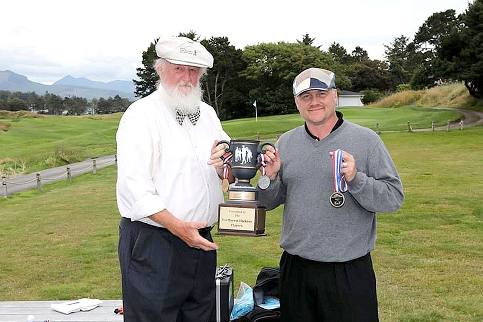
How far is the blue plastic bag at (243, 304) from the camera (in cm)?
358.6
